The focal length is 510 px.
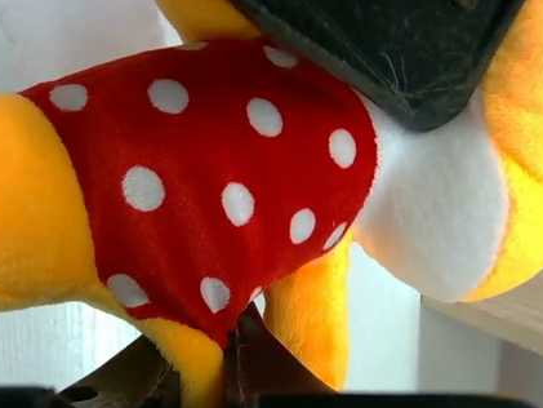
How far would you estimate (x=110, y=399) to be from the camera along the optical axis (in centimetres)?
6.8

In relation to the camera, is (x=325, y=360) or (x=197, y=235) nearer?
(x=197, y=235)

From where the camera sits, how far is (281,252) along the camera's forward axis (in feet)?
0.352

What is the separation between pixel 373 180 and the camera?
0.406 ft

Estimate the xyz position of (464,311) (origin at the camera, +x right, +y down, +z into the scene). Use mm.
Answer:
(143, 80, 386)

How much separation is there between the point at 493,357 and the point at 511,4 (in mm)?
441

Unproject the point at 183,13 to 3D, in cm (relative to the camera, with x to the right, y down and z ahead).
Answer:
(-2.0, -4.3, 11.7)

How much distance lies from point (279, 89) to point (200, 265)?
4.1 cm

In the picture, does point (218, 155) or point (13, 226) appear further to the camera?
point (218, 155)

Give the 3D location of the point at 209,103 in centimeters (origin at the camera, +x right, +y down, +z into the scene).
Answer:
(-1.2, -1.9, 10.0)

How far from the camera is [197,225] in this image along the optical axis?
0.307 feet

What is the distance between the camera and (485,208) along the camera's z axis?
0.123 metres

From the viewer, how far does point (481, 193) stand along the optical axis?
0.122 meters

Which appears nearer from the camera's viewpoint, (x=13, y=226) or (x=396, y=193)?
(x=13, y=226)

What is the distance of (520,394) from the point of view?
496 millimetres

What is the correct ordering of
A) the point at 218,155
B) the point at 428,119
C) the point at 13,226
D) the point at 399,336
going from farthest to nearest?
the point at 399,336 > the point at 428,119 > the point at 218,155 > the point at 13,226

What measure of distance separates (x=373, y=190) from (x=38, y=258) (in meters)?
0.085

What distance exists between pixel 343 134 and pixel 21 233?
0.069m

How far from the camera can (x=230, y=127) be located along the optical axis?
3.96 inches

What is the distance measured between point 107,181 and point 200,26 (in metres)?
0.050

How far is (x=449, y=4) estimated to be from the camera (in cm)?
9.7

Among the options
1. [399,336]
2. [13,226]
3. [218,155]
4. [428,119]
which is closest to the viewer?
[13,226]
